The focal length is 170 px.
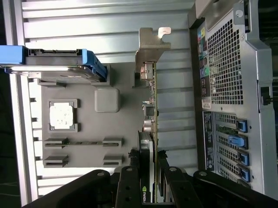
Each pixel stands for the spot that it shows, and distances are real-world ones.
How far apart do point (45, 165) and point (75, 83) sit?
0.165 metres

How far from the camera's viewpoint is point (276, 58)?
1.077 feet

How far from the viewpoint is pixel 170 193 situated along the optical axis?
0.086 m

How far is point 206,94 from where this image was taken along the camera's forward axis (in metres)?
0.309

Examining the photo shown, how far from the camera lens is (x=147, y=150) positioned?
0.143 m

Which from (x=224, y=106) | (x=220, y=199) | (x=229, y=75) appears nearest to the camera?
(x=220, y=199)

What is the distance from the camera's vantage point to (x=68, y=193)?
8.1 cm

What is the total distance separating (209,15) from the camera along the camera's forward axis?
0.279 metres

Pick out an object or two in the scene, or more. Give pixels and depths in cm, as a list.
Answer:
- CPU [63, 115]: 32.5 cm
- gpu [150, 109]: 15.9 cm
- open computer case [257, 109]: 18.4 cm
- holder [117, 143]: 32.0 cm

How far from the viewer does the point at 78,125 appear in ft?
1.098

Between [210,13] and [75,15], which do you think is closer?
[210,13]

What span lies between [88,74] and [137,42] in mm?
158

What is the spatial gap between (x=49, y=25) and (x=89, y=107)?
182 mm

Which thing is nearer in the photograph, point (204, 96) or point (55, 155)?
point (204, 96)

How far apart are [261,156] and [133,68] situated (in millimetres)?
249

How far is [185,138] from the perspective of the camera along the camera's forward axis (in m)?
0.348

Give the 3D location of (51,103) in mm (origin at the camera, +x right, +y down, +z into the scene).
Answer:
(-167, -5, 327)

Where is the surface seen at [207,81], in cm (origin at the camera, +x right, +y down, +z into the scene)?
(12.2, -4.4, 30.3)
